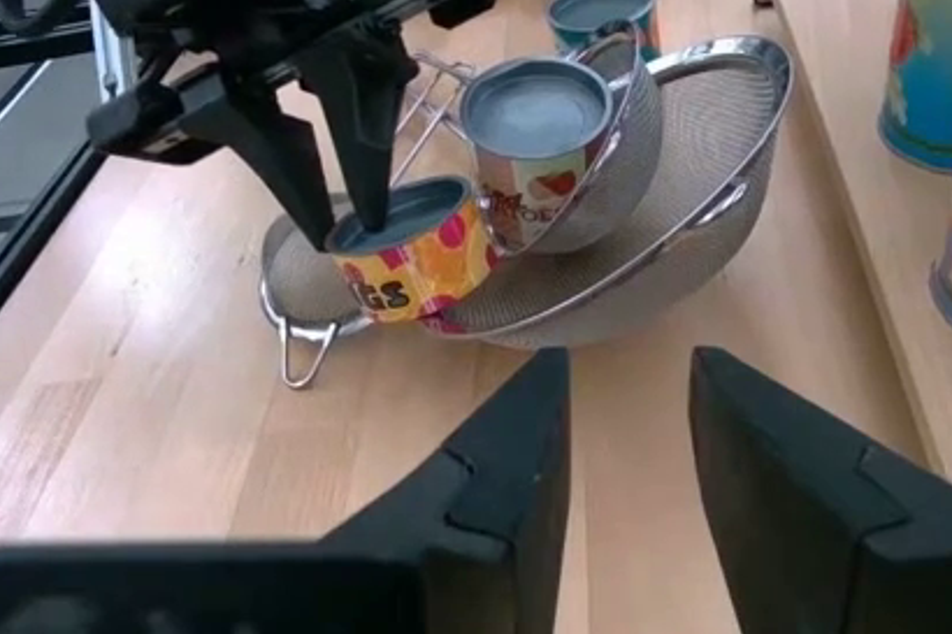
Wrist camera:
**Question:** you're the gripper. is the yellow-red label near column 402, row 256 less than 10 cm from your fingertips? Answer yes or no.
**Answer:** no

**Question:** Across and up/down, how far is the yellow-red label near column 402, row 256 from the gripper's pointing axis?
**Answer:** 7.6 cm left and 4.2 cm down

